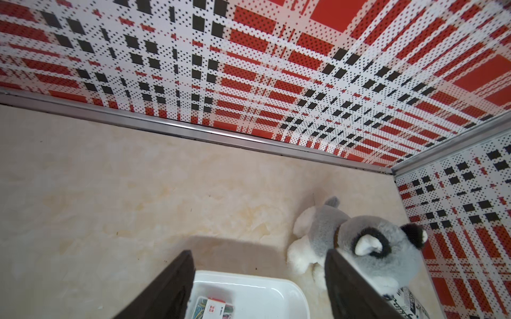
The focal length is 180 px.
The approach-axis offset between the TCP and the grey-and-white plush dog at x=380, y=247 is 10 cm.
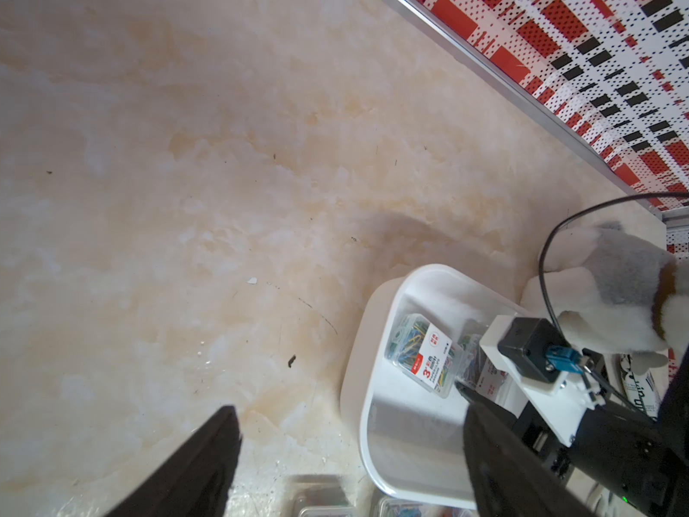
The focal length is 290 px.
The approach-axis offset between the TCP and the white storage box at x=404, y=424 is 12 cm.
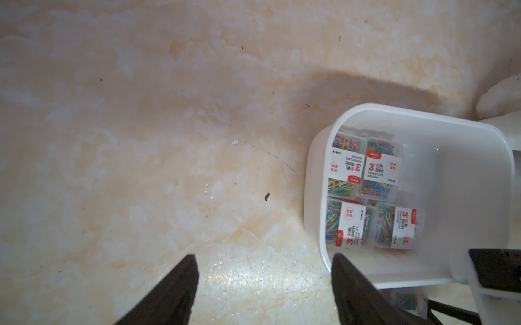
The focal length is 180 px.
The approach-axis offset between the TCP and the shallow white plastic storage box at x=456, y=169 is 17 cm.
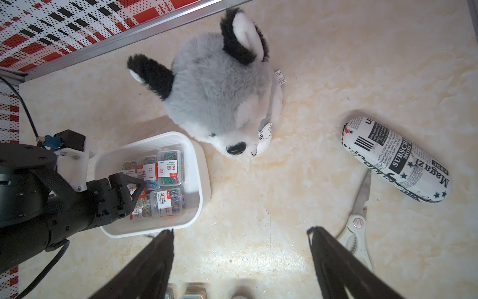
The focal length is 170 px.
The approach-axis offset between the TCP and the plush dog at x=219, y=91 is 8 cm.
